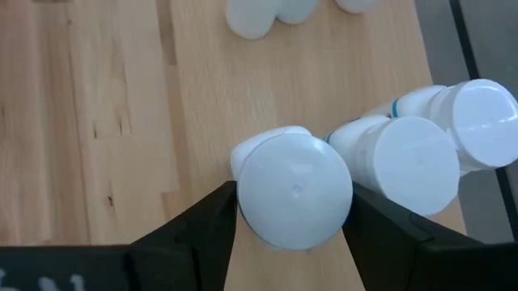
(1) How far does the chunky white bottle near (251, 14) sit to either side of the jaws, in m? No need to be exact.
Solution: 0.02 m left.
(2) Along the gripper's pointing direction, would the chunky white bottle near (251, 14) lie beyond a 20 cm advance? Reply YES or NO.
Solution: NO.
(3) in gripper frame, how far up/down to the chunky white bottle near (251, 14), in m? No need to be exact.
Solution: 0.08 m up.
